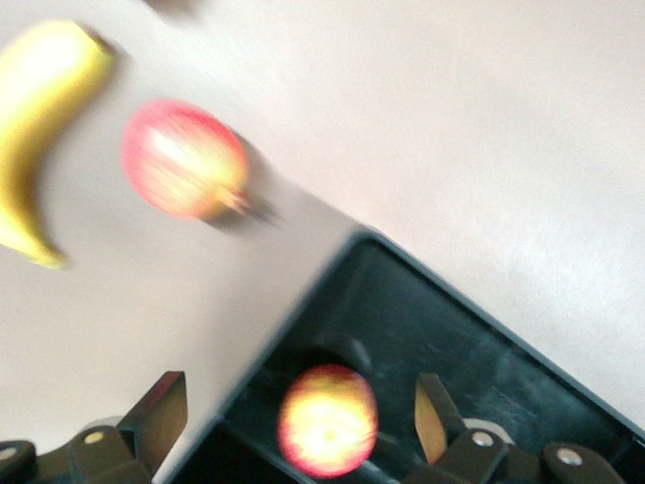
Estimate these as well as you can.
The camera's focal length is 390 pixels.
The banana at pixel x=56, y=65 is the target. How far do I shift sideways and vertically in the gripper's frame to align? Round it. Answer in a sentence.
You'd move 18 cm left and 18 cm up.
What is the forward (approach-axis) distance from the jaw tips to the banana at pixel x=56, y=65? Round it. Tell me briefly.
Something like 13 cm.
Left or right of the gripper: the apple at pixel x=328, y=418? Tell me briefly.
Right, I think.
